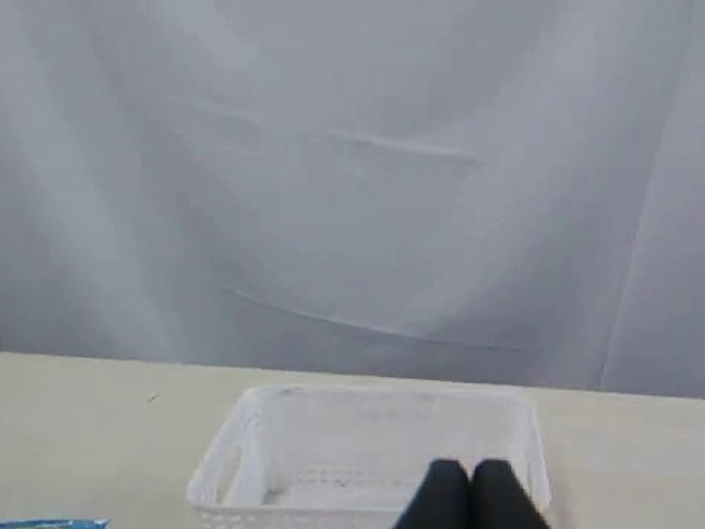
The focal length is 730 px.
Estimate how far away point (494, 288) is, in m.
1.083
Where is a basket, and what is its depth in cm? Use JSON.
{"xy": [310, 470], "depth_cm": 58.0}
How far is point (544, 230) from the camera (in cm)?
103.3
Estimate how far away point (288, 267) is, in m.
1.120
